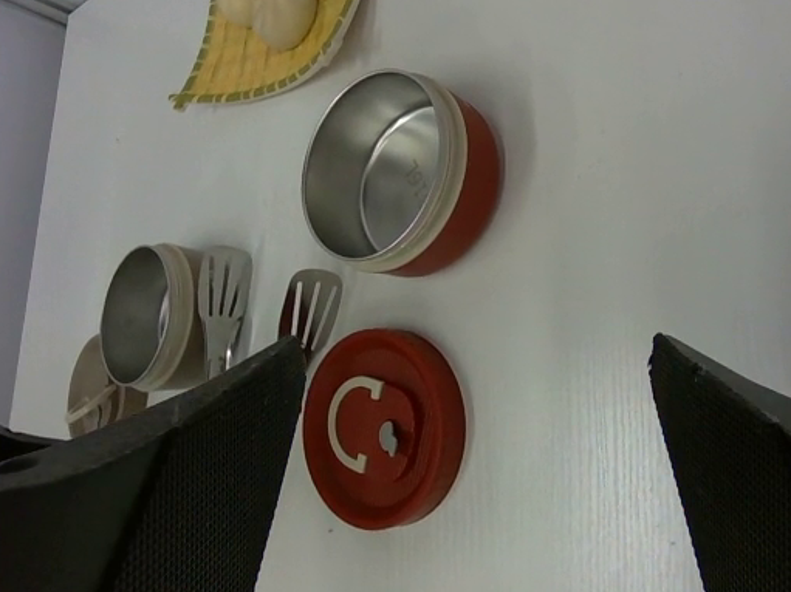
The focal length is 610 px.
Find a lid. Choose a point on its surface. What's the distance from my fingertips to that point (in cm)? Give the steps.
Where the fingertips would meet: pixel (474, 350), depth ≈ 14.9 cm
Lid: pixel (383, 422), depth ≈ 35.0 cm
Ahead = object depth − fingertip depth = 35.0 − 14.9 = 20.1 cm
Right of the fingertips ≈ -5.5 cm
Down from the fingertips ≈ 7.0 cm
Total distance = √(ahead² + right² + down²) = √(20.1² + (-5.5)² + 7.0²) = 22.0 cm
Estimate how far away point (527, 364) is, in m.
0.320
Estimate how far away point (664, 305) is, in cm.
28.3
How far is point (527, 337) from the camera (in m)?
0.323
